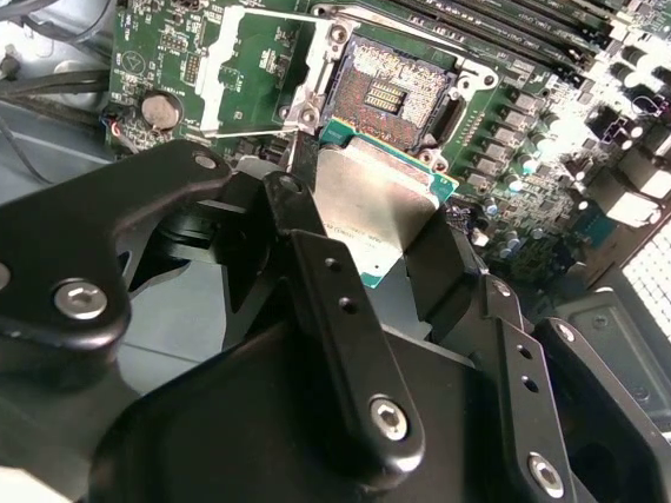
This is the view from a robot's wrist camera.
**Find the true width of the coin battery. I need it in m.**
~0.021 m

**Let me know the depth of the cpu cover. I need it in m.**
~0.246 m

